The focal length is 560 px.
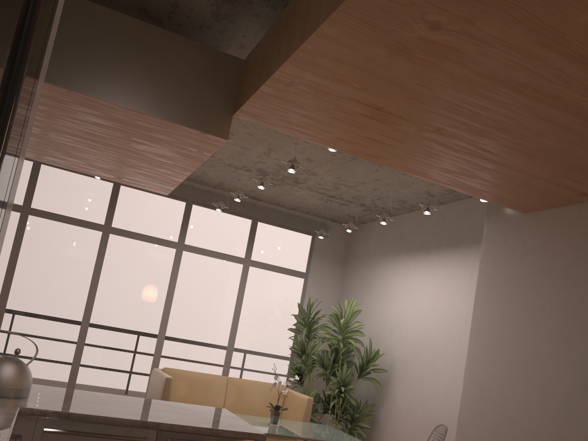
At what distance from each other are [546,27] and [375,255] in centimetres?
601

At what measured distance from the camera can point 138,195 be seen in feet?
25.6

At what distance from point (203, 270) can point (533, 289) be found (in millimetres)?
4860

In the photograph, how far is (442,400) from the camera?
6.01 metres

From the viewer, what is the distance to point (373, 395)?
7249mm

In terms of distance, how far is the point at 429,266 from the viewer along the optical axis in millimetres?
6879

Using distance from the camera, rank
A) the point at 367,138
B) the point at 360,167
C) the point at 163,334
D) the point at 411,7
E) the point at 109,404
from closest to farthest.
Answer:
the point at 411,7
the point at 109,404
the point at 367,138
the point at 360,167
the point at 163,334

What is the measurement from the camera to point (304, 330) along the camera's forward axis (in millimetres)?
7718

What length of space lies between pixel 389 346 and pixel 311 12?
5326 millimetres

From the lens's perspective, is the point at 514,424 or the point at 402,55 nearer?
the point at 402,55

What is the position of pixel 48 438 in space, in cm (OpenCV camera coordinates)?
(-111, 98, 244)

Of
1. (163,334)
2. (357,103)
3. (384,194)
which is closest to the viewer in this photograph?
(357,103)

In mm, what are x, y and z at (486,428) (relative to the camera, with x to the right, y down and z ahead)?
(1562, 1690, 4413)

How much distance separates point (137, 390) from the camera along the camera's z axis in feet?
24.4

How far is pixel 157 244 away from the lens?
7.82 m

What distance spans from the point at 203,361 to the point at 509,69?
20.7ft

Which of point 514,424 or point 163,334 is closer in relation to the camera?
point 514,424

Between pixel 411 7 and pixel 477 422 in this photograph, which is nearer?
pixel 411 7

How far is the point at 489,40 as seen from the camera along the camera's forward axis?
244 cm

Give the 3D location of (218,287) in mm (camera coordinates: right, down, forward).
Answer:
(-1099, 973, 8087)

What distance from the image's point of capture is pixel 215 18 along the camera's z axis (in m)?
3.82

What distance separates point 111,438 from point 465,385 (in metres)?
3.28

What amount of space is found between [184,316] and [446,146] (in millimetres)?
5241
